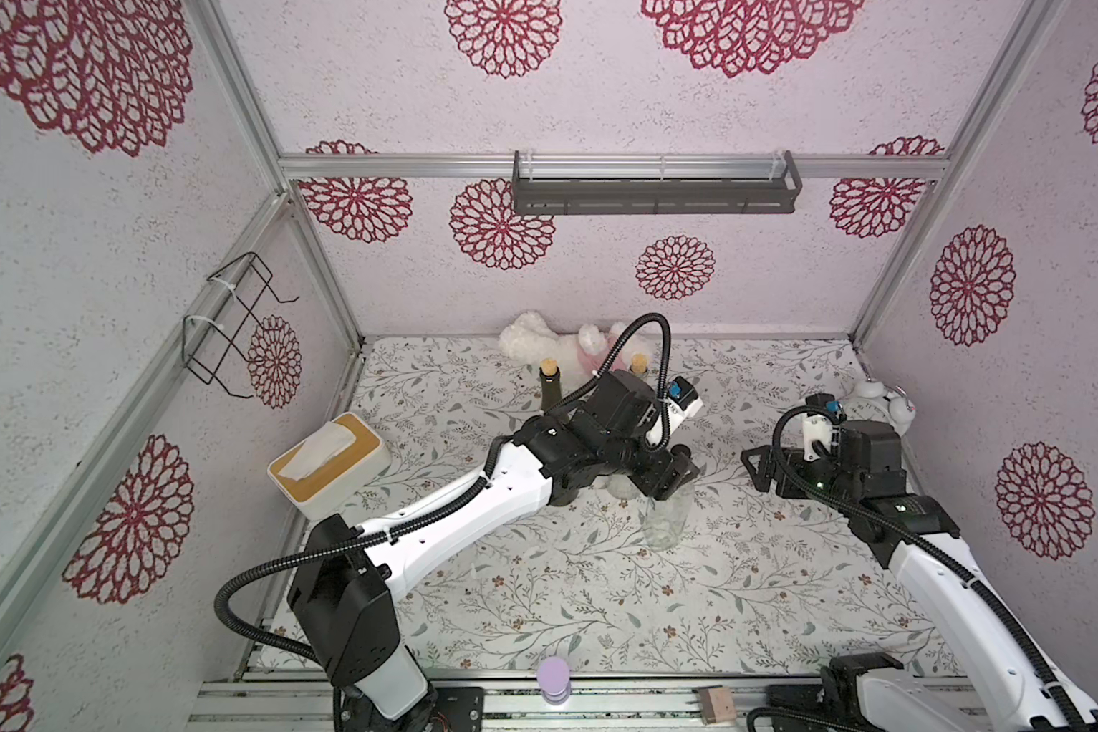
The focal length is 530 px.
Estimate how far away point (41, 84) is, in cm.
54.9
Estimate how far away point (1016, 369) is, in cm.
84.0
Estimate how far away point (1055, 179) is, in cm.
76.7
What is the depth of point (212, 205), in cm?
80.3
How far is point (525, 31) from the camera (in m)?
0.80
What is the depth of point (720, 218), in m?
1.06
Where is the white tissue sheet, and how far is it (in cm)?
(325, 442), 98.9 cm
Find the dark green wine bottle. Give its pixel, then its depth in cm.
(551, 383), 74.4 cm
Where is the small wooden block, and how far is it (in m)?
(716, 705), 0.743 m
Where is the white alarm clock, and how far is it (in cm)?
(893, 407), 96.3 cm
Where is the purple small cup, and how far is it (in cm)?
(554, 673), 70.6 cm
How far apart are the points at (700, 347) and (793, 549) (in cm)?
49.4
